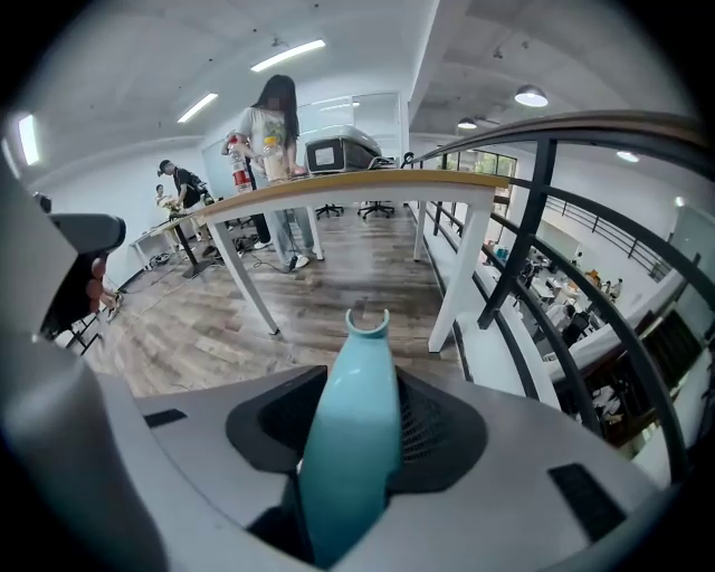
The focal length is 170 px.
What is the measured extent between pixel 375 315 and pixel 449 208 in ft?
20.865

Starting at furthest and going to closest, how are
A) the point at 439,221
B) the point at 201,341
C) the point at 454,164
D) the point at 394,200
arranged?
the point at 454,164 → the point at 439,221 → the point at 201,341 → the point at 394,200

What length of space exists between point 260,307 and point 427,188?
2.900ft

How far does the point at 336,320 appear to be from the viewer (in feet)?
3.284

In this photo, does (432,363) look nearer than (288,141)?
Yes

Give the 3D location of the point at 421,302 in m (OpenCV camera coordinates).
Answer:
(0.432, 0.121, 1.054)

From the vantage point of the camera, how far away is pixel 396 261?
1.487 m

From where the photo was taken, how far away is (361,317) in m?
0.998

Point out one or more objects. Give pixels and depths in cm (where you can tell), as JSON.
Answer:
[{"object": "table", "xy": [358, 180], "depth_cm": 35.7}, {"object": "teal handle", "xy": [351, 435]}]

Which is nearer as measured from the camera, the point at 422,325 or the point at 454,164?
the point at 422,325

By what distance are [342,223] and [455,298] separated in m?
2.341

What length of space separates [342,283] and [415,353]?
29.25 inches

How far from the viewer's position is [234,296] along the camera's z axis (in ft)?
4.176

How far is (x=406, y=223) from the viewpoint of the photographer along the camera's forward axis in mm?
2349

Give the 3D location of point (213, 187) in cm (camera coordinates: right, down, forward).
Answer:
(-400.6, -273.7, 354.9)

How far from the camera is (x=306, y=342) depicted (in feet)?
2.893

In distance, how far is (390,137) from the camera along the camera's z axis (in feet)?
11.211

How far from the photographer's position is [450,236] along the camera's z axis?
4.407 feet
